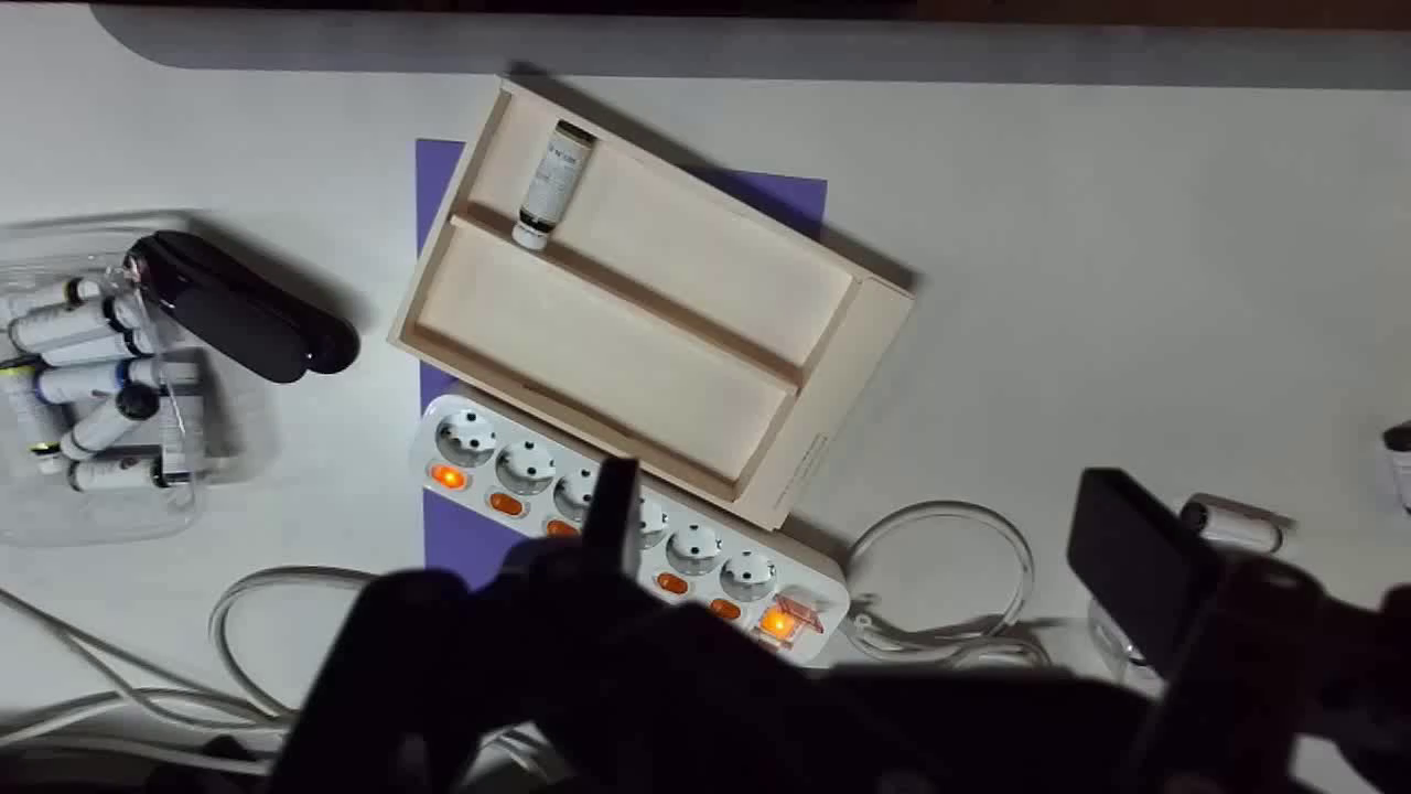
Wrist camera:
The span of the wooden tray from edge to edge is 7.2 inches.
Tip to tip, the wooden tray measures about 11.2 inches.
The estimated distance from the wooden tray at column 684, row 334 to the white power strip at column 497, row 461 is 5.9 inches.
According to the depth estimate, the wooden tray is 20.5 inches from the camera.
